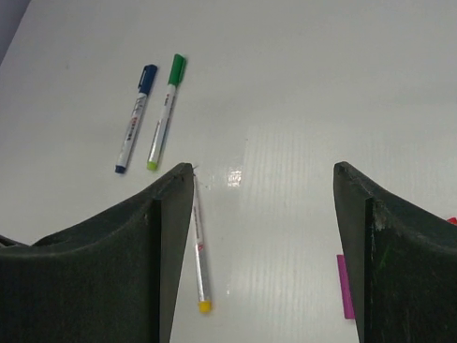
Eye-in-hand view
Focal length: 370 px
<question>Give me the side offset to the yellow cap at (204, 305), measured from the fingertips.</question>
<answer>5 centimetres to the left</answer>
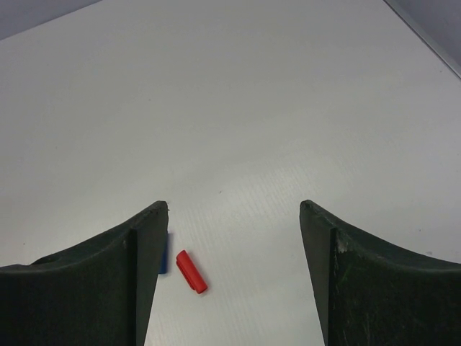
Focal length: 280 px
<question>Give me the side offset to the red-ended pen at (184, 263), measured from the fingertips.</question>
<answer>5 centimetres to the left</answer>
